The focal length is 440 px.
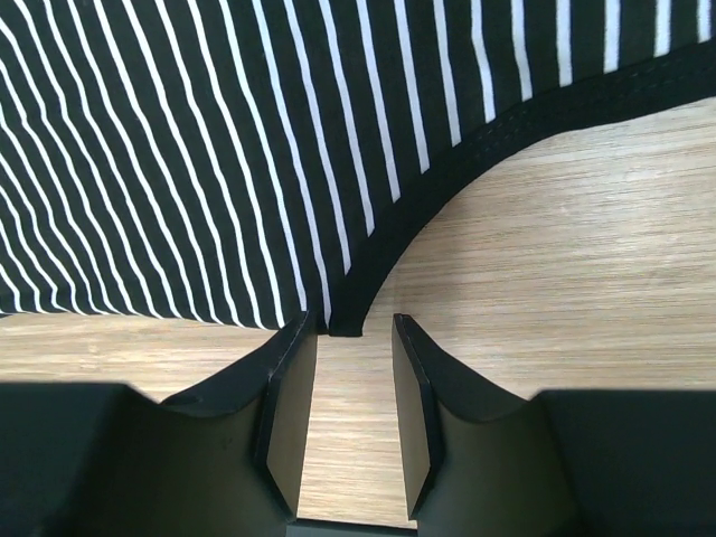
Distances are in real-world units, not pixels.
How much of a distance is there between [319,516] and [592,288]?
17.2 centimetres

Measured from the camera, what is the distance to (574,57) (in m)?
0.104

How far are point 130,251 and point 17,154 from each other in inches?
2.04

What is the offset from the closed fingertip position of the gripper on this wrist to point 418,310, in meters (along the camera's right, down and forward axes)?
(0.023, -0.003, 0.001)

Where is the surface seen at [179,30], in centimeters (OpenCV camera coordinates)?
(-5.2, -6.8, 12.5)

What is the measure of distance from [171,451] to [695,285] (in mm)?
142

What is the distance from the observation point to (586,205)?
122mm

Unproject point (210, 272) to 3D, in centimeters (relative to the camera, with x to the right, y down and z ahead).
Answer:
(-5.5, 0.2, 16.2)

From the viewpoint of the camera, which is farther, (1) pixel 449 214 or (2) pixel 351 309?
(2) pixel 351 309

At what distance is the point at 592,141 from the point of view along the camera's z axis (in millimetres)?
114

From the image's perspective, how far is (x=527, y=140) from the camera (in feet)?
0.377

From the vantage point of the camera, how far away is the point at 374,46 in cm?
11.5

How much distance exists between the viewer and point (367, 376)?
6.70 inches

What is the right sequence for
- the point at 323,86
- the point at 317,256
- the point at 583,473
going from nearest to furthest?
1. the point at 583,473
2. the point at 323,86
3. the point at 317,256

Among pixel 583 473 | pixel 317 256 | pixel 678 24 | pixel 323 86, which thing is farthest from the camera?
pixel 317 256

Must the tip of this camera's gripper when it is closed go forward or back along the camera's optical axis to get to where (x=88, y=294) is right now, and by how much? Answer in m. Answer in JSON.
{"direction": "forward", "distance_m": 0.031}

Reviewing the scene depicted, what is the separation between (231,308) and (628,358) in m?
0.139

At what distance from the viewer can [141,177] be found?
151 mm

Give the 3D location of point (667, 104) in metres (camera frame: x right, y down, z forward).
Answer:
(0.073, -0.039, 0.103)

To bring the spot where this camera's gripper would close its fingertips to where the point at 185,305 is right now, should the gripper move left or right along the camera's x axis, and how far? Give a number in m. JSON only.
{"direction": "left", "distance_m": 0.066}

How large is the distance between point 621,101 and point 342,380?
13.0cm

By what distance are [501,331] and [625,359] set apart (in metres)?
0.040

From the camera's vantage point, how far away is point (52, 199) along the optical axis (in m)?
0.164

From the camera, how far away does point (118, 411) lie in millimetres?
34

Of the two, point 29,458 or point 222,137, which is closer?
point 29,458

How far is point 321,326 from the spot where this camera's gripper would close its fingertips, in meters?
0.015
